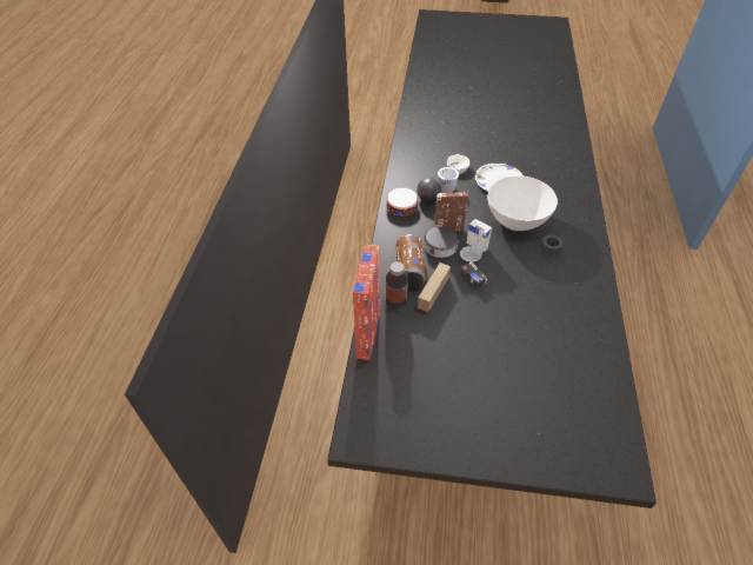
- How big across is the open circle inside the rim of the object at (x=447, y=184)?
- around 4.8 centimeters
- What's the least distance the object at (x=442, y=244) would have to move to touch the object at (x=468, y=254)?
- around 1.5 centimeters
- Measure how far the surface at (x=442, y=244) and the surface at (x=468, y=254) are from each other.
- around 7.4 centimeters
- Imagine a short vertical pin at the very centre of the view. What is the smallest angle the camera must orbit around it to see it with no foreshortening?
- around 49°
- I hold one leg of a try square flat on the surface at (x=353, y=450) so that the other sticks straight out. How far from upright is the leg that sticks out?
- around 0°
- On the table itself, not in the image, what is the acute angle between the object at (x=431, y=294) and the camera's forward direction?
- around 28°
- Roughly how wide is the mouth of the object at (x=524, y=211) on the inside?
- around 17.2 centimeters
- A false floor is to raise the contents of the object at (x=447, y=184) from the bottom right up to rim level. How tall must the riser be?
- around 5.3 centimeters
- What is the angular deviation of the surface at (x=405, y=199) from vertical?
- around 89°
